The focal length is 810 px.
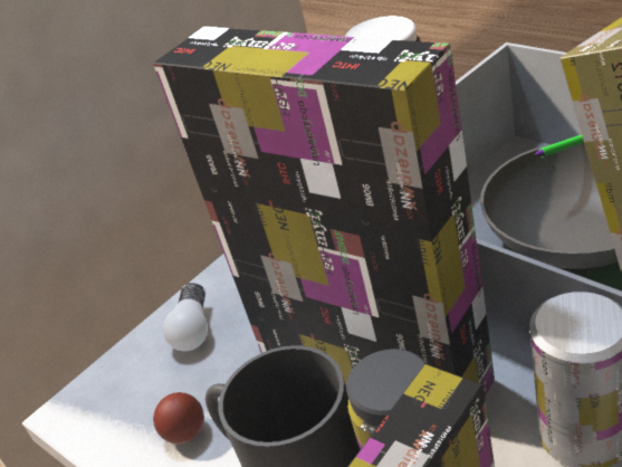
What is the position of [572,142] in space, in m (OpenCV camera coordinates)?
(0.259, -0.090, 0.796)

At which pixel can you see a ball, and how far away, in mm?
(179, 418), 669 mm

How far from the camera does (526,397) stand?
0.650m

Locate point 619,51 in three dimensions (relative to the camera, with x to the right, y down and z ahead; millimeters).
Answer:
(209, -123, 544)

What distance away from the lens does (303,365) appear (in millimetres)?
609

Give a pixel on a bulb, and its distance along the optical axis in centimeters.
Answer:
(187, 320), 76.1 centimeters

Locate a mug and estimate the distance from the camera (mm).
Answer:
[285, 411], 640 mm

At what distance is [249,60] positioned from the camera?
53.7 cm

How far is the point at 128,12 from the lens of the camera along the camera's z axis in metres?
0.919

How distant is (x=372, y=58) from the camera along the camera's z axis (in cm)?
49.9

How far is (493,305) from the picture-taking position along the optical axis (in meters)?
0.660

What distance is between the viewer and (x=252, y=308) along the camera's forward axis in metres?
0.705

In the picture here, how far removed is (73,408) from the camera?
75.9 centimetres
